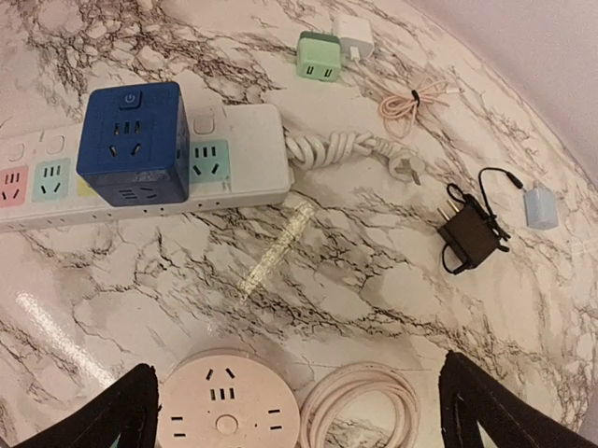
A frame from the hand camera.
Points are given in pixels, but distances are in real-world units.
Q: Compute the norm of the vector from point column 86, row 14 to point column 141, row 28. Roughly is fine. Use a full sentence.
A: distance from point column 86, row 14 to point column 141, row 28 is roughly 9 cm
Q: Give the depth of point column 86, row 14 relative to the camera. Roughly is fine. Use a full sentence.
A: The distance between the camera and point column 86, row 14 comes out to 28 cm.
Q: Measure how much further back point column 424, row 233 is relative to point column 275, row 192. Roughly is fine. Use a full sentence.
A: The camera's distance to point column 424, row 233 is greater than its distance to point column 275, row 192 by 5 cm.
Q: Now find how far point column 275, row 192 is from point column 458, row 365. Roughly is fine. Use a full sentence.
A: A string stretched from point column 458, row 365 to point column 275, row 192 would measure 17 cm.
Q: For this image, determine the depth of point column 141, row 28. Roughly is fine. Use a full sentence.
A: Point column 141, row 28 lies at roughly 28 cm from the camera.
Q: Estimate depth: point column 458, row 365. Roughly is fine. Use a full sentence.
A: The camera sees point column 458, row 365 at a depth of 8 cm.
